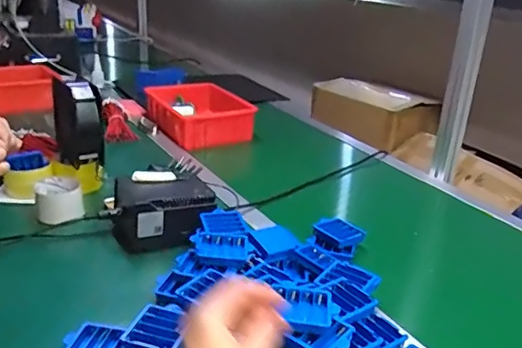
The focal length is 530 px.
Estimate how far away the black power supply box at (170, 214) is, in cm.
88.8
